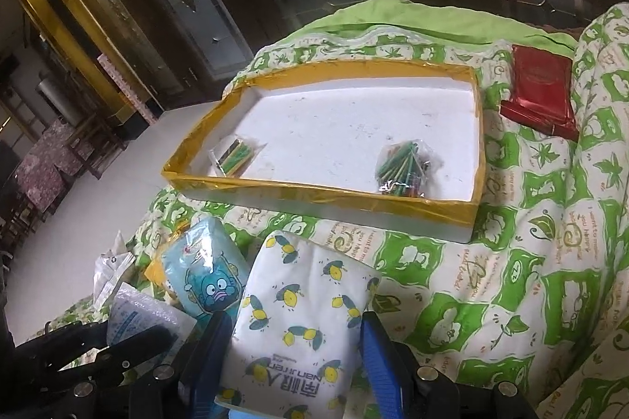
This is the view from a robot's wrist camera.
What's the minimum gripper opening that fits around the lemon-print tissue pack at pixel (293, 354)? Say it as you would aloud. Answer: five centimetres
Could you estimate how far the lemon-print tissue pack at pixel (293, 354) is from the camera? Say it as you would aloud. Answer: ten centimetres
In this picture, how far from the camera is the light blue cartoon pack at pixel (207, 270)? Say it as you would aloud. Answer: twenty centimetres
